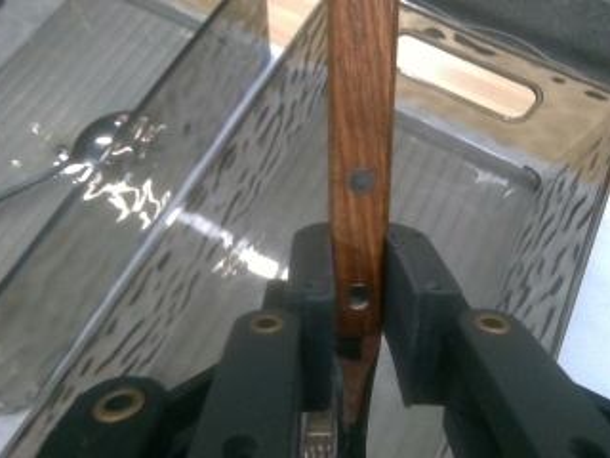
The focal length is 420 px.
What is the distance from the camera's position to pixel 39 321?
0.183 m

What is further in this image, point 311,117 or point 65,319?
point 311,117

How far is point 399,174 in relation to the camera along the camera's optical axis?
257mm

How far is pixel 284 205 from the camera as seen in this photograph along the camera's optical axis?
0.815 feet

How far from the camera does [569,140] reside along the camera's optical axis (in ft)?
0.729

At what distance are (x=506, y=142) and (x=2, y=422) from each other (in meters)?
0.312

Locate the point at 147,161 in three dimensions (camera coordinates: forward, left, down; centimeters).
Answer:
(20.3, 7.6, -3.3)

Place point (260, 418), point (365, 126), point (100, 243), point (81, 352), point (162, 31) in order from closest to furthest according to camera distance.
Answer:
1. point (260, 418)
2. point (365, 126)
3. point (81, 352)
4. point (100, 243)
5. point (162, 31)

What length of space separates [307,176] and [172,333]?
11.8 cm

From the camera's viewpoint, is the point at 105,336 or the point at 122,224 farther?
the point at 122,224

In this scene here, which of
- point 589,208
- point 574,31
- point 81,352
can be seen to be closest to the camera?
point 81,352

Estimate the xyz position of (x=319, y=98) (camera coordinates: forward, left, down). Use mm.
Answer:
(269, -10, -85)

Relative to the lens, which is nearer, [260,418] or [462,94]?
[260,418]

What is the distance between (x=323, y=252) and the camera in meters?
0.084

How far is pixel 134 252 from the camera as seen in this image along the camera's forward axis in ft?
0.759

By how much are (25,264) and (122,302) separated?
1.58 inches

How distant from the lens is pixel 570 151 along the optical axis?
0.223 meters

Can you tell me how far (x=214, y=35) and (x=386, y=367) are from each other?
7.50 inches

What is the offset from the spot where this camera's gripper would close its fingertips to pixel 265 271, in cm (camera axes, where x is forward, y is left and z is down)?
(12.3, 3.5, 1.8)

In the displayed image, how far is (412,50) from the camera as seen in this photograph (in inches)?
9.13

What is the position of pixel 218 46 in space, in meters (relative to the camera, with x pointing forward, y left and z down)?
(0.213, 0.044, -0.093)

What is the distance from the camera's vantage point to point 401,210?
0.819 feet

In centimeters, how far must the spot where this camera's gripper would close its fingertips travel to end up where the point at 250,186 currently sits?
12.5

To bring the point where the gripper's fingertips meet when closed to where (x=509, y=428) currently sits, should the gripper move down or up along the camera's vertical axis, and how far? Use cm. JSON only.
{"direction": "down", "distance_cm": 1.8}

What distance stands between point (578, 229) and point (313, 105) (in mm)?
165

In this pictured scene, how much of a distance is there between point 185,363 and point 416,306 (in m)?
0.178

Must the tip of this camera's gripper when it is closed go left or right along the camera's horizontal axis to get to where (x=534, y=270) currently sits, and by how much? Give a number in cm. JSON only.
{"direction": "right", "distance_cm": 10.1}
